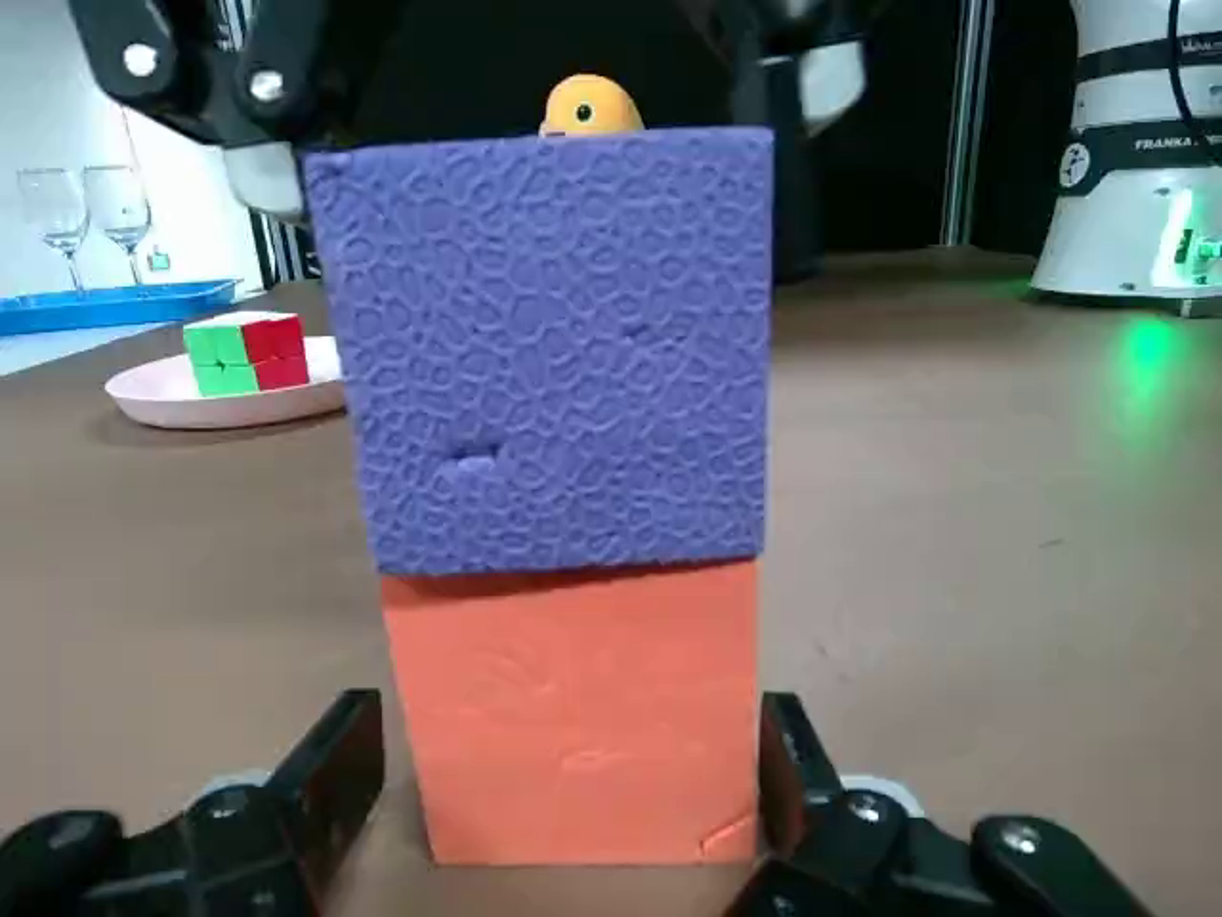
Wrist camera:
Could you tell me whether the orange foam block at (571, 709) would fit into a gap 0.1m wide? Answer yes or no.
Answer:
Yes
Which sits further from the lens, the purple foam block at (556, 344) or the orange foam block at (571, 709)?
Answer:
The orange foam block is the more distant one.
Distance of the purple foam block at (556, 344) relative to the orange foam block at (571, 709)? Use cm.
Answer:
Around 6.3cm, point to point.
